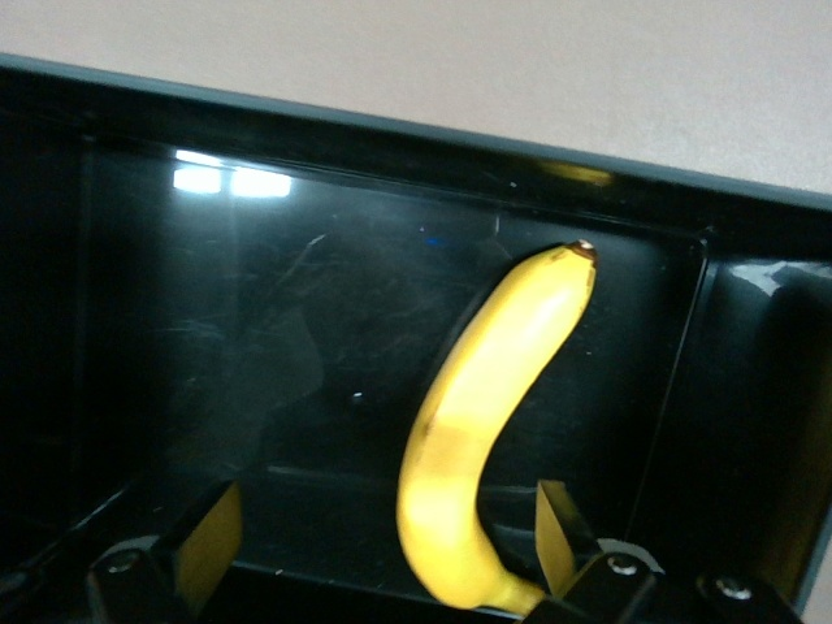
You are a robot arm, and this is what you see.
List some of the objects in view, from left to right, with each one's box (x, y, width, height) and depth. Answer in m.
- black plastic tray: [0, 57, 832, 547], 0.249 m
- yellow banana: [396, 240, 199, 376], 0.204 m

